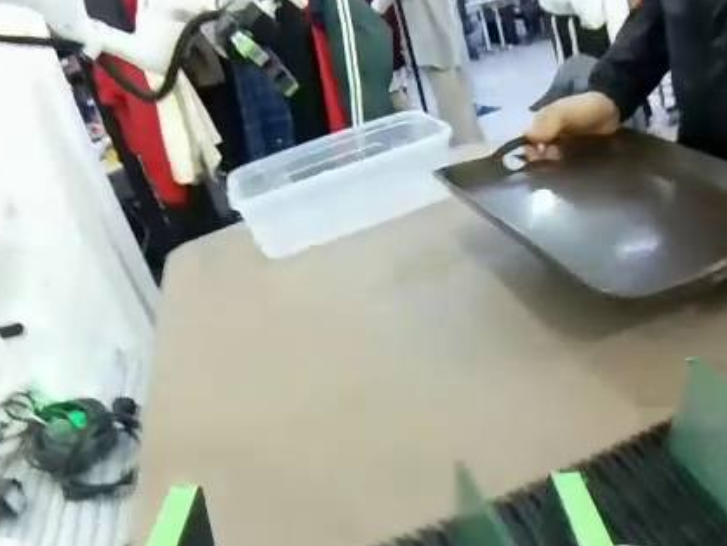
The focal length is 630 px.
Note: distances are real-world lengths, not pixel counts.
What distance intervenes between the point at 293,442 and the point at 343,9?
162.7 centimetres

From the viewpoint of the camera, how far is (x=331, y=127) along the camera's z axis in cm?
198.8

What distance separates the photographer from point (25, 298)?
86.9cm

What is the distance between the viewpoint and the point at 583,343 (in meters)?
0.513

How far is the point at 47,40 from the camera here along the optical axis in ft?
2.928

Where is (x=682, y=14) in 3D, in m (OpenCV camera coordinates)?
(0.342, -0.285, 0.582)

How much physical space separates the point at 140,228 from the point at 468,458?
2213mm

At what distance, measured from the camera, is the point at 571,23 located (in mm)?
2221

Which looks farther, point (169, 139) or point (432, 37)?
point (432, 37)

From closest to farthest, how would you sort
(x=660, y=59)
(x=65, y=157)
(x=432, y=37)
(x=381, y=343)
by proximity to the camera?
1. (x=381, y=343)
2. (x=660, y=59)
3. (x=65, y=157)
4. (x=432, y=37)

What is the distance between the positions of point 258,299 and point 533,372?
39.3 cm

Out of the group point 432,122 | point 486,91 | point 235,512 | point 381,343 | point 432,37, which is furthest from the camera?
point 486,91

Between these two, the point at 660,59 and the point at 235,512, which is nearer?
the point at 235,512

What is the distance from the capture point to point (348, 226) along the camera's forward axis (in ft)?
2.883

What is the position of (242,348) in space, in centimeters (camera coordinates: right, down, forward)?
(-13.4, 8.3, 68.3)

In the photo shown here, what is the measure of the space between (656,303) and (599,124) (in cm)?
30.3

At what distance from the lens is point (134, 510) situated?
1.599 feet

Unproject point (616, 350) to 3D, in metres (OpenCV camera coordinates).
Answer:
(0.210, 0.062, 0.490)

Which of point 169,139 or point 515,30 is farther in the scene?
point 515,30

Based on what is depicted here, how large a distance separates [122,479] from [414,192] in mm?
553

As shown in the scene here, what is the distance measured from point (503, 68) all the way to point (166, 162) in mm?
4531

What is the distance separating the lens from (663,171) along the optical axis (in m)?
0.654

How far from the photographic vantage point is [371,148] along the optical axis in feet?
3.319
